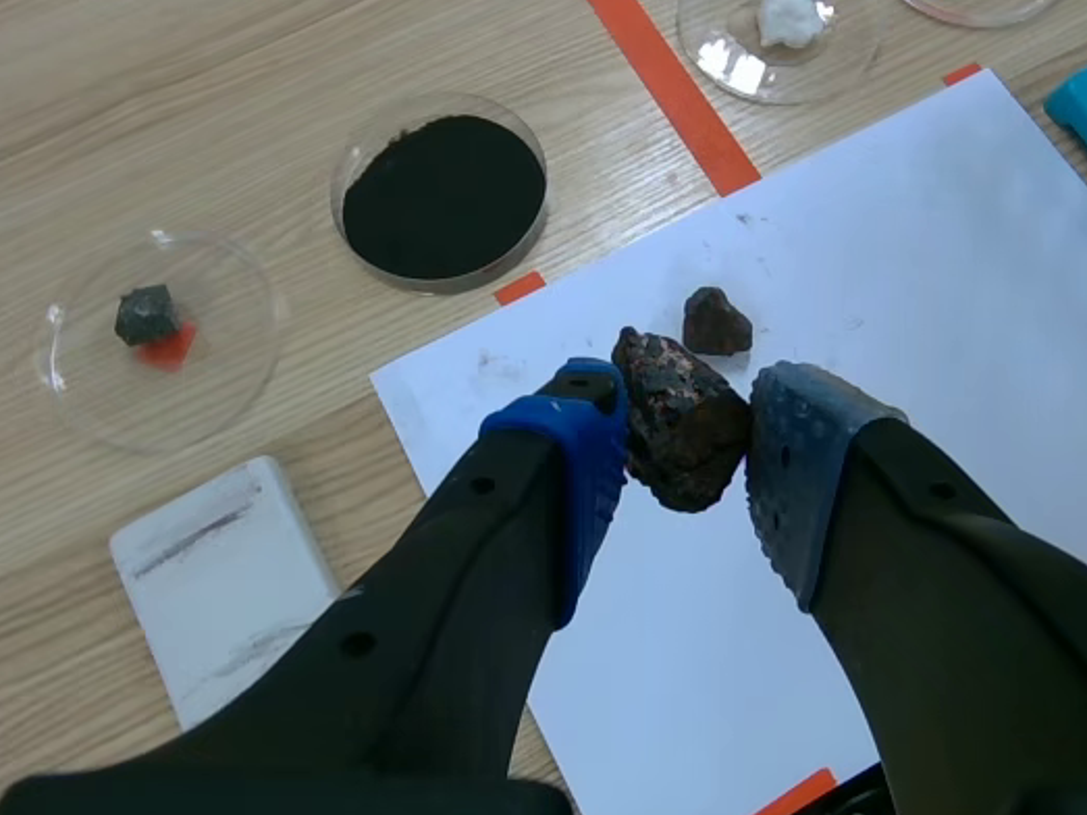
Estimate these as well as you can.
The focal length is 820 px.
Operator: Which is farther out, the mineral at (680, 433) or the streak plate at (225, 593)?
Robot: streak plate
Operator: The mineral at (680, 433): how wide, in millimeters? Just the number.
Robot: 20
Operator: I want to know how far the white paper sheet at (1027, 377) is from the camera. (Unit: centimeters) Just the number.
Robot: 30.9
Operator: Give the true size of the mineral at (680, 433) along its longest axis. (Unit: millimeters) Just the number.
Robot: 28
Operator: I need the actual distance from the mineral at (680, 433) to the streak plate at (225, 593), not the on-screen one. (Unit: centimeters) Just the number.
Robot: 20.8
